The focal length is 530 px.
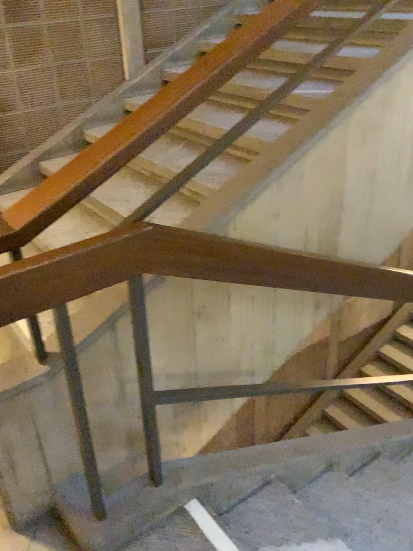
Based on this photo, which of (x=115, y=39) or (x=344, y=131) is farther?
(x=115, y=39)

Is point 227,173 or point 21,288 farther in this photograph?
point 227,173

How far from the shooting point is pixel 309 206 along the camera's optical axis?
5.97 feet

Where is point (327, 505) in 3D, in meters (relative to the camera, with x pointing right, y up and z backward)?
(0.44, -0.83, -1.95)

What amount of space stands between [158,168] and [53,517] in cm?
188

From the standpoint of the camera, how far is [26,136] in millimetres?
3399

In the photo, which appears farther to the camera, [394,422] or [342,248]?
[394,422]

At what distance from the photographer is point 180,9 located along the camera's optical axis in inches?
146

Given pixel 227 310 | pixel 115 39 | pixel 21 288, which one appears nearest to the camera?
pixel 21 288

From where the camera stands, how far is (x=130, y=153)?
1346mm

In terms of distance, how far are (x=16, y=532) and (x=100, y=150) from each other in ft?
3.77

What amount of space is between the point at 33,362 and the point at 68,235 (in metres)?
1.39

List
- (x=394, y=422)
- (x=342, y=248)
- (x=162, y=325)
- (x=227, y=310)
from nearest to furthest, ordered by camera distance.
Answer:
(x=162, y=325)
(x=227, y=310)
(x=342, y=248)
(x=394, y=422)

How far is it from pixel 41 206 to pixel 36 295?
267 mm

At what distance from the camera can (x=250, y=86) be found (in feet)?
9.86

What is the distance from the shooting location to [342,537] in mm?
1823

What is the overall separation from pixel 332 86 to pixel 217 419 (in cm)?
171

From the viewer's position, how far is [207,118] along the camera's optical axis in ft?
9.49

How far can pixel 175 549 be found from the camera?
60.5 inches

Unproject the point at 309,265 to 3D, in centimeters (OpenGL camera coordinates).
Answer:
(31, 3, -162)

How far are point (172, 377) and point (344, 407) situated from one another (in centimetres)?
105

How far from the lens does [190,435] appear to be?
1.91m

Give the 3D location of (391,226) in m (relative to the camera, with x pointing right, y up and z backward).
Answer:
(0.77, 0.21, -2.20)
